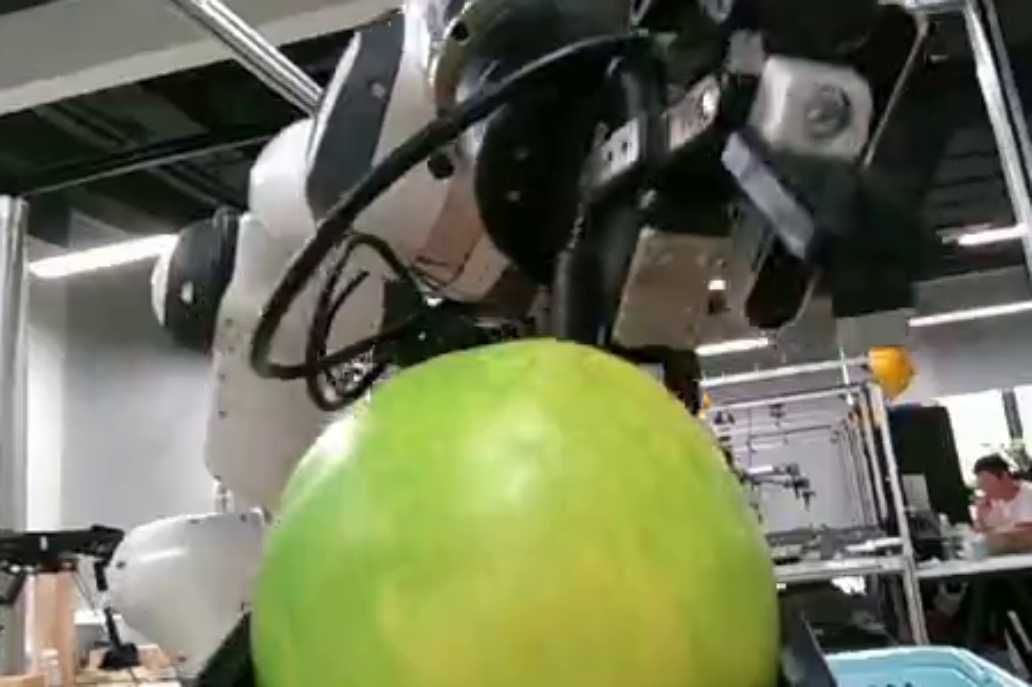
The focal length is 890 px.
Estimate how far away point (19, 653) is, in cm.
281.6
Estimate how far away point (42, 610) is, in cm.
284.2
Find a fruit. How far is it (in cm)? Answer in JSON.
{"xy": [516, 612], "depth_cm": 10.5}
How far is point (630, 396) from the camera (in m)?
0.129
